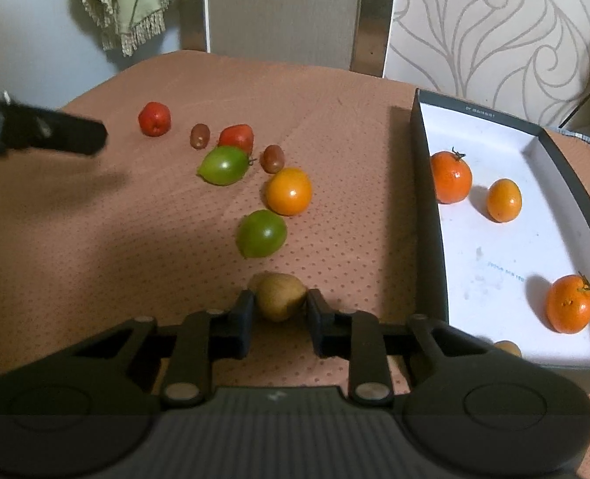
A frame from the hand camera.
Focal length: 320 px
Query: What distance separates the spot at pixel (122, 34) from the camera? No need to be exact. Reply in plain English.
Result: Around 42 centimetres.
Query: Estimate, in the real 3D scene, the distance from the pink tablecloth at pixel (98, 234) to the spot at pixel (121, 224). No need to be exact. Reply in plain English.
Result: Around 2 centimetres.
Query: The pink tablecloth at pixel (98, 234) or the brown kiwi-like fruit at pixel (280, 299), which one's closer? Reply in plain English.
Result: Should be the brown kiwi-like fruit.
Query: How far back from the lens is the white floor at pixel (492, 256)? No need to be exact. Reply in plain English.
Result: The white floor at pixel (492, 256) sits about 20 centimetres away.
